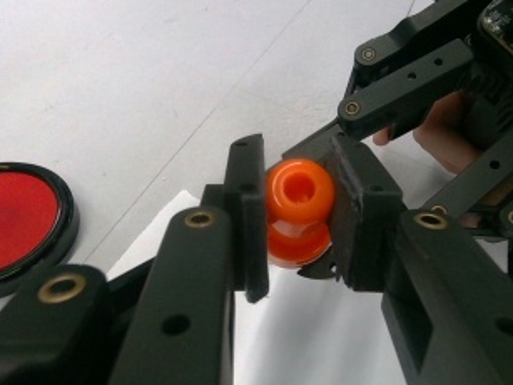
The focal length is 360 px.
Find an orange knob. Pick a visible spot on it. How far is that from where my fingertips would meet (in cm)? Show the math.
Where the fingertips would meet: pixel (286, 185), depth ≈ 10.8 cm
Orange knob: pixel (298, 181), depth ≈ 10.1 cm
Forward = object depth - fingertip depth = 10.1 - 10.8 = -0.7 cm
Right of the fingertips ≈ 0.3 cm
Down from the fingertips ≈ -0.1 cm
Distance = √(forward² + right² + down²) = √((-0.7)² + 0.3² + (-0.1)²) = 0.8 cm
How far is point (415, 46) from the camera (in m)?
0.134
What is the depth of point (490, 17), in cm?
12.1
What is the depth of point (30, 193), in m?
0.175
